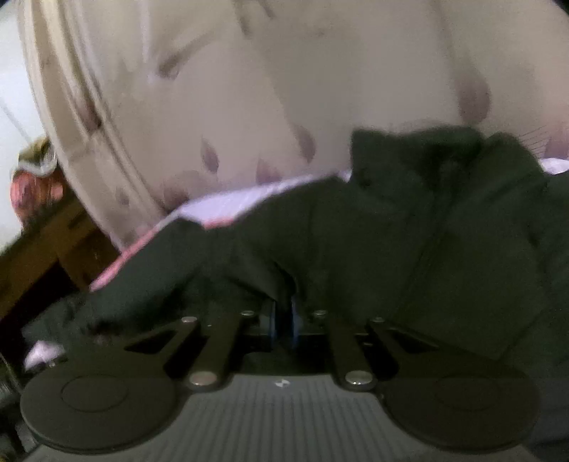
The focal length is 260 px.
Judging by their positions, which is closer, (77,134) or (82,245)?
(77,134)

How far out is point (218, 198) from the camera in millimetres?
598

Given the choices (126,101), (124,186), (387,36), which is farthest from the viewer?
(124,186)

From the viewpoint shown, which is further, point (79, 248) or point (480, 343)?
point (79, 248)

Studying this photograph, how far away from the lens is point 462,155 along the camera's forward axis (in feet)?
0.806

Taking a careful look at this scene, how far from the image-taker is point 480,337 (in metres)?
0.126

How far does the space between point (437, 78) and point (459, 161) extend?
103 millimetres

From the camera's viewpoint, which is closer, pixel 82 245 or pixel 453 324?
pixel 453 324

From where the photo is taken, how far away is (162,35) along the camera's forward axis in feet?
1.119

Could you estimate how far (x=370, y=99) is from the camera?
0.297 metres

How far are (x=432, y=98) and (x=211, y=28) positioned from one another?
1.127 ft

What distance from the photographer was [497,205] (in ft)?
0.598

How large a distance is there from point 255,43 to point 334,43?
0.104 meters

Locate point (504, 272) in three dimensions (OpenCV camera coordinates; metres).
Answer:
(0.155, 0.024, 0.144)

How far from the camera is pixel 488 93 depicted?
198 millimetres

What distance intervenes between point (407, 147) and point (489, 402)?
0.295 metres

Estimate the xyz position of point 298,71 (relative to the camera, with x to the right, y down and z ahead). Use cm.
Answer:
(1.3, -21.7, 29.7)

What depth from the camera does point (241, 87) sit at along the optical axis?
0.379 meters

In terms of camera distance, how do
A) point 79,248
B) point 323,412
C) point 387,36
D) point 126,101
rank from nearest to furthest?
point 323,412
point 387,36
point 126,101
point 79,248

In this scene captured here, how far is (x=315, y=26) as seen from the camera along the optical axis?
24.2 centimetres

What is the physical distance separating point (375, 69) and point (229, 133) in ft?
0.960

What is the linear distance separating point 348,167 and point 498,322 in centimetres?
31.4

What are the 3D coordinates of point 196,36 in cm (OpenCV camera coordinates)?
(-15.4, -33.8, 33.0)
